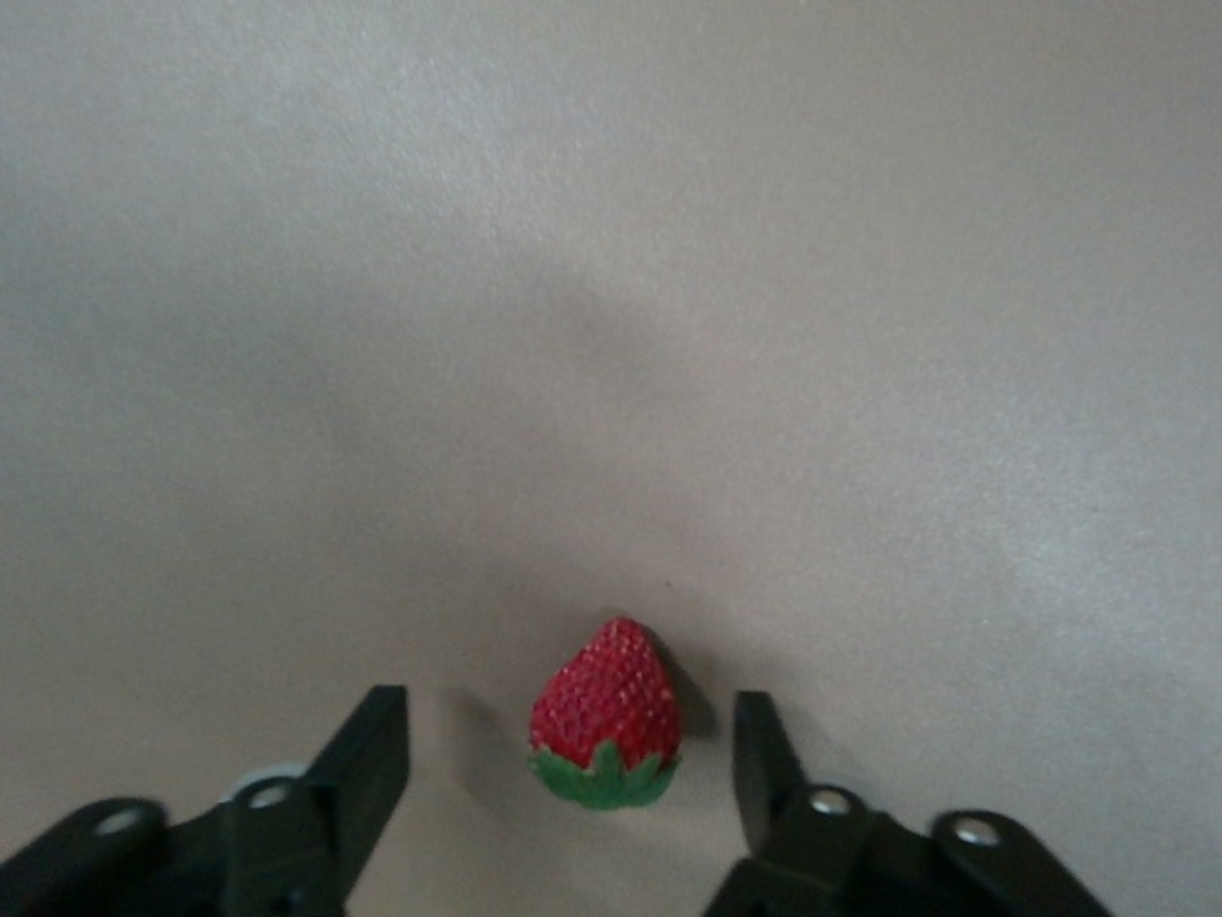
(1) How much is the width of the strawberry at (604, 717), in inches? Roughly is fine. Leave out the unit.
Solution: 1
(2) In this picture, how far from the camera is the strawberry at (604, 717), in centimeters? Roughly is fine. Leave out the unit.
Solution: 14
